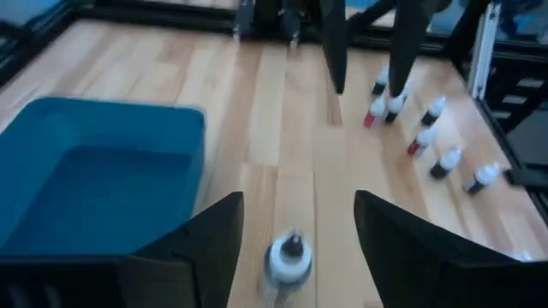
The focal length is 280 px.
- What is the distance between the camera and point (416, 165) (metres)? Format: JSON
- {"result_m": 0.363}
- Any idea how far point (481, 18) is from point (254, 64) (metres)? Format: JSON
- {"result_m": 0.392}
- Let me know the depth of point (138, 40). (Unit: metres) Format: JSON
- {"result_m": 0.492}
